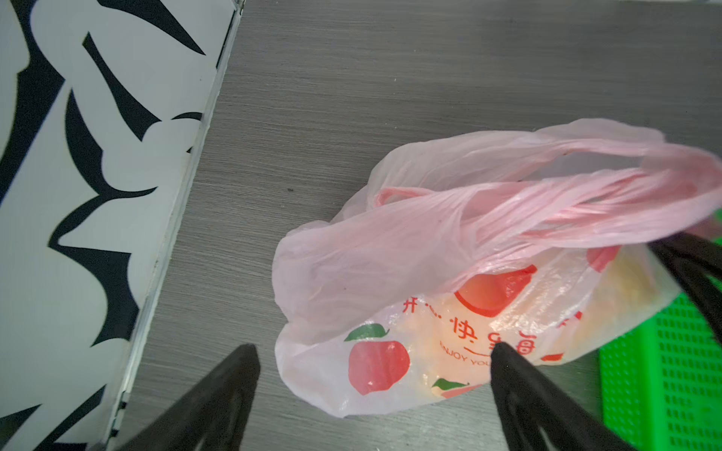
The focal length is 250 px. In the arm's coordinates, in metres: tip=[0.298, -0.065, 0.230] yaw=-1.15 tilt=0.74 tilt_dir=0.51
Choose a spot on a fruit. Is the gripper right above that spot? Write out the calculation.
Fruit: pixel (487, 292)
Spot straight below the gripper: (379, 323)
Error right in the picture ≈ 0.077 m
Error up in the picture ≈ 0.023 m
Picture right, in the arm's axes = (cos(yaw), sin(yaw)) = (cos(-1.15), sin(-1.15)) = (0.408, -0.913)
Picture up, in the arm's axes = (-sin(yaw), cos(yaw)) = (0.913, 0.408)
Move = error right × picture right + error up × picture up = 0.077 × (0.408, -0.913) + 0.023 × (0.913, 0.408) = (0.052, -0.061) m
New position = tip + move = (0.298, -0.065) + (0.052, -0.061) = (0.350, -0.126) m
Length of the move = √(0.052² + (-0.061)²) = 0.080 m
Lined up (within 0.02 m)? 0.080 ≥ 0.02, so no
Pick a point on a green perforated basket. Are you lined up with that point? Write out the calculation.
Green perforated basket: pixel (660, 365)
Spot straight below the gripper: (379, 323)
Error right in the picture ≈ 0.217 m
Error up in the picture ≈ -0.030 m
Picture right, in the arm's axes = (cos(yaw), sin(yaw)) = (cos(-1.15), sin(-1.15)) = (0.408, -0.913)
Picture up, in the arm's axes = (-sin(yaw), cos(yaw)) = (0.913, 0.408)
Move = error right × picture right + error up × picture up = 0.217 × (0.408, -0.913) + (-0.030) × (0.913, 0.408) = (0.061, -0.210) m
New position = tip + move = (0.298, -0.065) + (0.061, -0.210) = (0.359, -0.275) m
Length of the move = √(0.061² + (-0.210)²) = 0.219 m
Lined up (within 0.02 m)? 0.219 ≥ 0.02, so no
